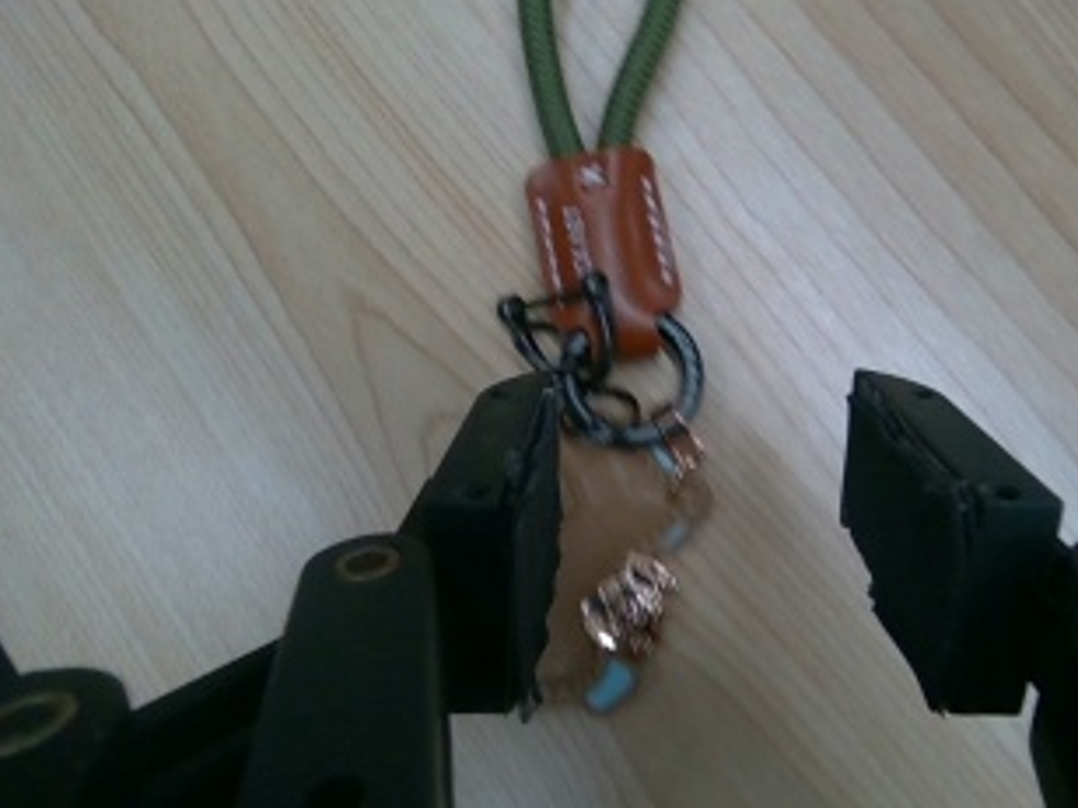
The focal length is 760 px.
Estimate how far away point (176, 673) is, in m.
0.152
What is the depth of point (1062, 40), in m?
0.152
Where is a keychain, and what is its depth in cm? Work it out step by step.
Pixel: (638, 498)
Endpoints: (517, 343), (688, 335)
Size in the image = √((688 − 517)² + (343 − 335)²) = 171 px
Physical size ≈ 3.4 cm
Depth = focal length × physical size ÷ size in the image = 760 × 3.4 ÷ 171 = 15.1 cm
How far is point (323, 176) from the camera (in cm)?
16.0
